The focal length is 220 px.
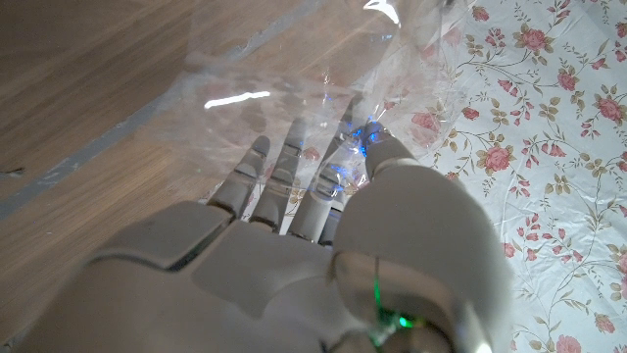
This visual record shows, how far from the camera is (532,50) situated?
56.3 centimetres

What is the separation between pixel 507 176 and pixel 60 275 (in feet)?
2.939

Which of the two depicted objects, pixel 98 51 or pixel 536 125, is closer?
pixel 98 51

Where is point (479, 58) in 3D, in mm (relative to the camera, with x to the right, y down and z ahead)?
(419, -301, 563)

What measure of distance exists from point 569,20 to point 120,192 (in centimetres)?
104.3

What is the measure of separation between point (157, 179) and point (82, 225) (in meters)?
0.100

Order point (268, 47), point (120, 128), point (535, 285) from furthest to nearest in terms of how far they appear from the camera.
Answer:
point (535, 285)
point (268, 47)
point (120, 128)

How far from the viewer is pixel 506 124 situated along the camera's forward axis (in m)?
0.537

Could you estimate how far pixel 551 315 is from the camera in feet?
1.581

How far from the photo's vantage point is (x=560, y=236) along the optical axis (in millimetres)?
502

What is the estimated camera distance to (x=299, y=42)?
0.294 m

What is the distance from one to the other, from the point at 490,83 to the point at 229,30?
0.631 meters

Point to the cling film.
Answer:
[295,89]

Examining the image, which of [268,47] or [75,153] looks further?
[268,47]

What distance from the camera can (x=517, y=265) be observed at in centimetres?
49.5

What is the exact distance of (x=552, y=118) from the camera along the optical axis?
1.766 ft

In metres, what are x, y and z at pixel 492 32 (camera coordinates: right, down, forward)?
(0.459, -0.368, 0.573)

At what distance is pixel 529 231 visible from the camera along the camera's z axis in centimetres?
50.4
